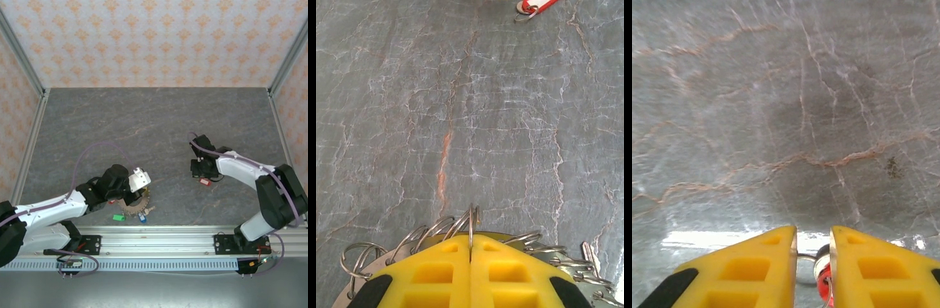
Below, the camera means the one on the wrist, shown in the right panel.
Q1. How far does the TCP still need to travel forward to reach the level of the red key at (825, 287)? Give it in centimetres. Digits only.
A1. 0.6

